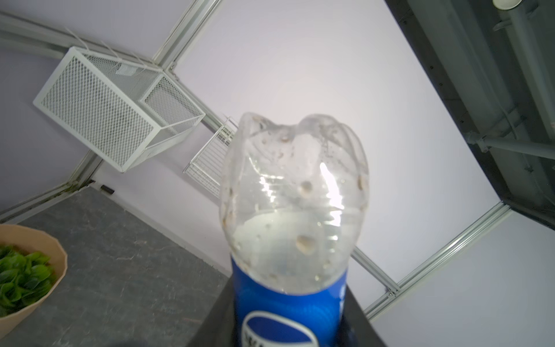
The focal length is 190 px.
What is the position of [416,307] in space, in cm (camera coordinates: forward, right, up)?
(80.5, 56.0, -52.9)

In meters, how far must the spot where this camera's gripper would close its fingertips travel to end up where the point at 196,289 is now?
0.635

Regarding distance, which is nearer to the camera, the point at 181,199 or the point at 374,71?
the point at 374,71

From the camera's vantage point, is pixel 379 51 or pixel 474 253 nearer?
pixel 379 51

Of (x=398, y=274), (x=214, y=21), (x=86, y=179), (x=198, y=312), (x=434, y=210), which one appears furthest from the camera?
(x=398, y=274)

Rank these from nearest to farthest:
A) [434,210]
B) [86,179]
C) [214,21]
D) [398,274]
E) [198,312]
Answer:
[214,21], [198,312], [86,179], [434,210], [398,274]

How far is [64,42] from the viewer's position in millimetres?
258

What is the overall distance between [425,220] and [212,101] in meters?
0.896

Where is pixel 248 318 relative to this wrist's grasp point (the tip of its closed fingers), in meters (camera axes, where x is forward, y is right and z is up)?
(-0.034, -0.009, 0.008)

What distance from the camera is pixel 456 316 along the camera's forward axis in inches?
27.89

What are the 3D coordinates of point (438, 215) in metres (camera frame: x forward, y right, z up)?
(0.786, 0.635, -0.169)

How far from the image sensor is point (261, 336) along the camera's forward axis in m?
0.058

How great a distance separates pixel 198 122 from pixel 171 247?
0.390 m

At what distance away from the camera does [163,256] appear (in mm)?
592

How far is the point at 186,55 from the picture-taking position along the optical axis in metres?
0.531

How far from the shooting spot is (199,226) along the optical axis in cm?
70.2

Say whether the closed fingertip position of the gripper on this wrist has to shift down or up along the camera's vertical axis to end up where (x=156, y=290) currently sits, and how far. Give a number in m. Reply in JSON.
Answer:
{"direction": "down", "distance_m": 0.242}

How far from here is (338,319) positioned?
62 millimetres

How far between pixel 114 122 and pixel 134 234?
0.405 meters

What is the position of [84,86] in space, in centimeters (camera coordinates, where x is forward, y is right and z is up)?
(27.8, -28.1, 11.3)

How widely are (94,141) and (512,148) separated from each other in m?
3.408

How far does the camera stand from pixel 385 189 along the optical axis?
72.4 centimetres

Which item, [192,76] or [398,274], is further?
[398,274]

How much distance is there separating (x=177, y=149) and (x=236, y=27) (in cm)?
37.5

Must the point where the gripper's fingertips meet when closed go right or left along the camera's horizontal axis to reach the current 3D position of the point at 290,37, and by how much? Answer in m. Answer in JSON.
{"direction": "right", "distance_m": 0.028}

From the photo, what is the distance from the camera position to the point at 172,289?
21.34 inches

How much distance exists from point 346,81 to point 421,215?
0.584 meters
